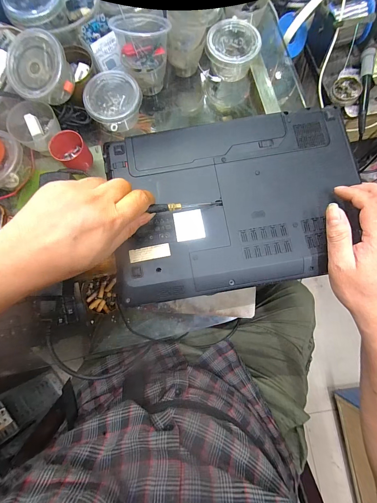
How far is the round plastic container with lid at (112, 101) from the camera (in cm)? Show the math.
Edges: (113, 70), (113, 132)
True size ≈ 9.1 cm
Size in the image = 132 - 70 = 62 px
Focal length ≈ 240 px
Depth = focal length × true size / size in the image = 240 × 9.1 / 62 = 35.2 cm
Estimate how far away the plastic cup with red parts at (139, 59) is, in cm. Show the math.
Edges: (144, 13), (144, 96)
True size ≈ 11.7 cm
Size in the image = 96 - 13 = 83 px
Depth = focal length × true size / size in the image = 240 × 11.7 / 83 = 33.8 cm
